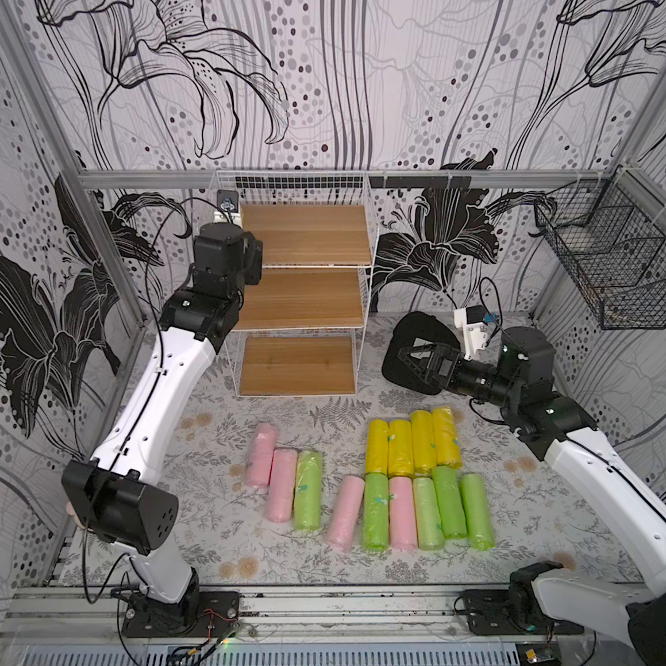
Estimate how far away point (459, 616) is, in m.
0.74
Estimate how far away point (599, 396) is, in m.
1.02
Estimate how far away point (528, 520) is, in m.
0.86
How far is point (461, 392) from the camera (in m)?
0.67
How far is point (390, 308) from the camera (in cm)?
126.8
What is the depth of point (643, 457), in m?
0.88
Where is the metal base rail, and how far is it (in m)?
(391, 628), 0.743 m
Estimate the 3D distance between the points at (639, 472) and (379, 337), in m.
0.66
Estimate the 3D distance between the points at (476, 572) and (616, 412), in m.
0.50
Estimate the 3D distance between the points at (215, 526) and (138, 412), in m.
0.49
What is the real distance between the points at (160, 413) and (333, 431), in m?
0.58
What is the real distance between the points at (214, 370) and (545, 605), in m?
0.85
